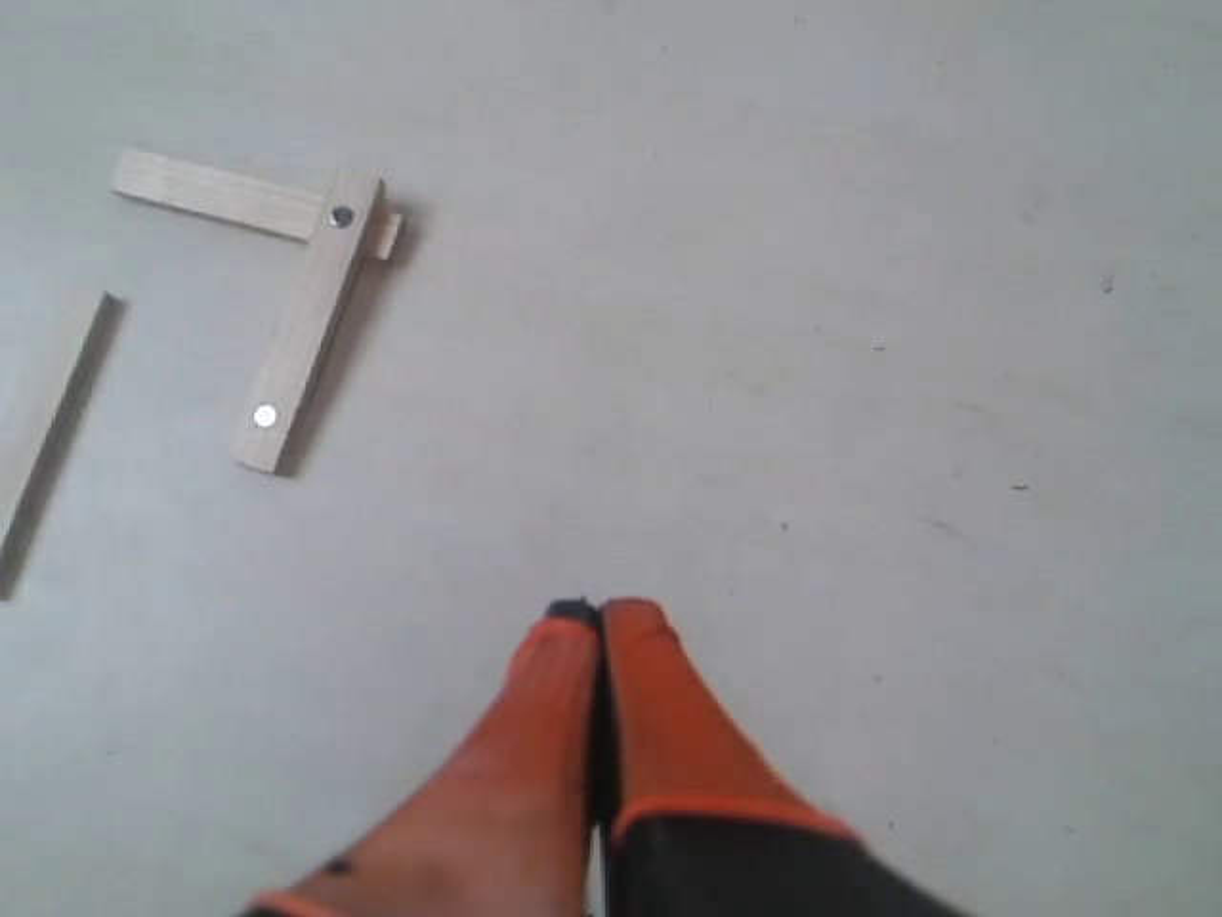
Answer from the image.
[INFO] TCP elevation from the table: 17.9 cm.
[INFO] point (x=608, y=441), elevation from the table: 0.0 cm.
